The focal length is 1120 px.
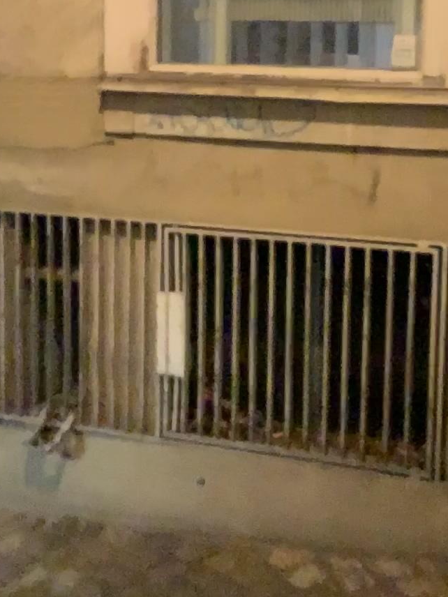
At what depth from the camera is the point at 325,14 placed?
283 cm

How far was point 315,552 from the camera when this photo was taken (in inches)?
114

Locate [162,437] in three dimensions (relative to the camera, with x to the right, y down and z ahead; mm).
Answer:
(-165, 382, 3155)

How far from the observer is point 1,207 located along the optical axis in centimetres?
320

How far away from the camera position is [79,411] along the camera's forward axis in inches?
128

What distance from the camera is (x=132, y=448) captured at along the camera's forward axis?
10.4 feet

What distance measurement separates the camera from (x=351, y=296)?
114 inches

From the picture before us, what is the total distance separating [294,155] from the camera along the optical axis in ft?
9.17

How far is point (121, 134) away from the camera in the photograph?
9.86ft

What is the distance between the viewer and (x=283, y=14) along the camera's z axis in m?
2.86
